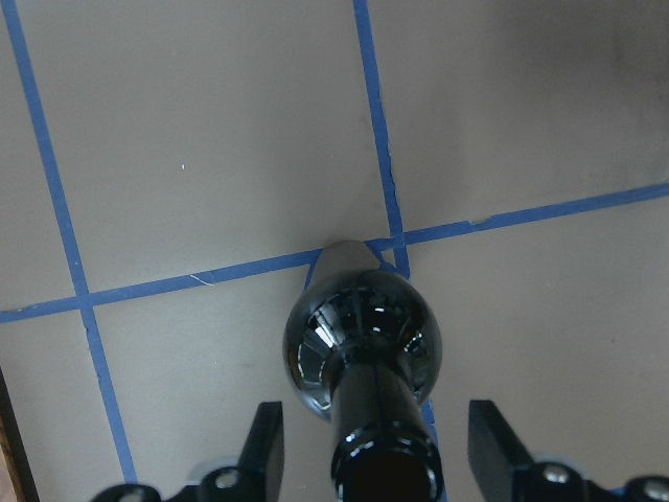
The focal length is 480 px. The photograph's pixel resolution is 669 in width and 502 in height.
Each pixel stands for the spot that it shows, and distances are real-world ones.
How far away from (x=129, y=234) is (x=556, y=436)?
0.368m

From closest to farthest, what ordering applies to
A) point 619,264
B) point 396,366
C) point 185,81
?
point 396,366 → point 185,81 → point 619,264

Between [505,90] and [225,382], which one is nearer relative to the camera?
[505,90]

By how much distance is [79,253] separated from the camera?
36.2 cm

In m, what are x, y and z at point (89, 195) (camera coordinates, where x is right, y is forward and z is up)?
(-0.183, 0.357, 0.043)

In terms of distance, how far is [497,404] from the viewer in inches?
15.06

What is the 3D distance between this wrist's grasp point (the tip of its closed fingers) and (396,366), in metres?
0.021

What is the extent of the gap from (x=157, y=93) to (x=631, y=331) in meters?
0.400

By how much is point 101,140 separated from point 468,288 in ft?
0.961

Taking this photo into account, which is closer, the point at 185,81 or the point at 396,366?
the point at 396,366

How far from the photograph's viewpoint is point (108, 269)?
0.364 meters

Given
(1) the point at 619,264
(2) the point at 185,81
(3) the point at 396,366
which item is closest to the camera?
(3) the point at 396,366

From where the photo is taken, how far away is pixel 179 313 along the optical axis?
36.9 cm

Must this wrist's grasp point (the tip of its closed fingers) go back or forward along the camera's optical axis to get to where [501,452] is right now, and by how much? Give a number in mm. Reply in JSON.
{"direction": "back", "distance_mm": 38}

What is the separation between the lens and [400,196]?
360mm

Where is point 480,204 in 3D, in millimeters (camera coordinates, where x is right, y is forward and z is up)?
(107, 362, 36)

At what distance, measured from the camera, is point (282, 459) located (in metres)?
0.149

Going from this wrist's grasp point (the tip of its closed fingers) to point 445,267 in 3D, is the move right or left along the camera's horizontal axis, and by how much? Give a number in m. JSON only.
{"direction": "right", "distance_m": 0.070}

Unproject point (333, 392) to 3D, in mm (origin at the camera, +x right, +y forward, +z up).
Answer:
(-1, 169, -49)

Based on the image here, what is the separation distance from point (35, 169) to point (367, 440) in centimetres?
34.5

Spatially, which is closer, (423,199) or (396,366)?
(396,366)

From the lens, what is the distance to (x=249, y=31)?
0.344 meters

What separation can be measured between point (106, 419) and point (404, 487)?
1.100 feet

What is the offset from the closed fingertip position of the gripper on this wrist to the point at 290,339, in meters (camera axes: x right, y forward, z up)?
(-0.033, 0.055, 0.019)

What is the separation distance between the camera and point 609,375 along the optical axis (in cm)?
38.1

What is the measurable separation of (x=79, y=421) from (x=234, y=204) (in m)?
0.211

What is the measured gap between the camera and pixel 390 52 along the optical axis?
34.7cm
